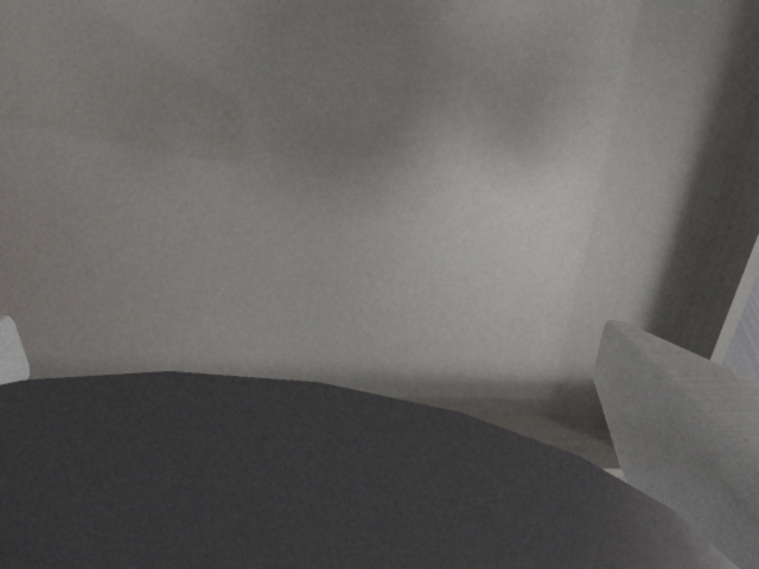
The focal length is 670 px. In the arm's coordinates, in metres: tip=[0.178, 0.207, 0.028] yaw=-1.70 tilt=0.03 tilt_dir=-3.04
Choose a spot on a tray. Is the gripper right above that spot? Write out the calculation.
Tray: pixel (380, 192)
Spot straight below the gripper: (325, 228)
Offset right in the picture ≈ 0.011 m
Offset up in the picture ≈ 0.008 m
Picture right, in the arm's axes = (cos(yaw), sin(yaw)) = (cos(-1.70), sin(-1.70)) = (-0.129, -0.992)
Picture up, in the arm's axes = (-sin(yaw), cos(yaw)) = (0.992, -0.129)
Move = offset right × picture right + offset up × picture up = 0.011 × (-0.129, -0.992) + 0.008 × (0.992, -0.129) = (0.007, -0.012) m
Goal = tip + move = (0.178, 0.207) + (0.007, -0.012) = (0.185, 0.195) m
Distance to move = √(0.007² + (-0.012)²) = 0.014 m
Lined up (within 0.02 m)? 0.014 < 0.02, so yes
